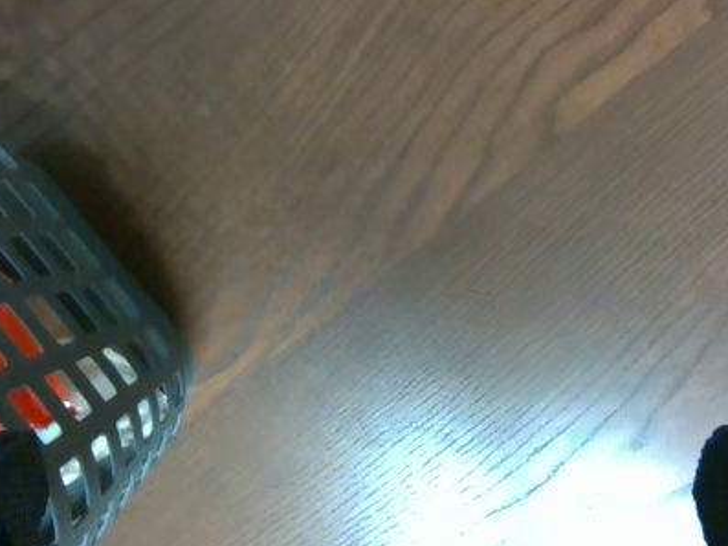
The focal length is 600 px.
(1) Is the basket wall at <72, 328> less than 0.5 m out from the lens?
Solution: yes
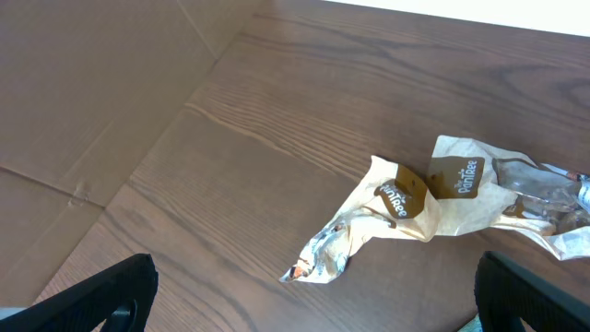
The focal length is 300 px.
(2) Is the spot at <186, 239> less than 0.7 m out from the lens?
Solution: yes
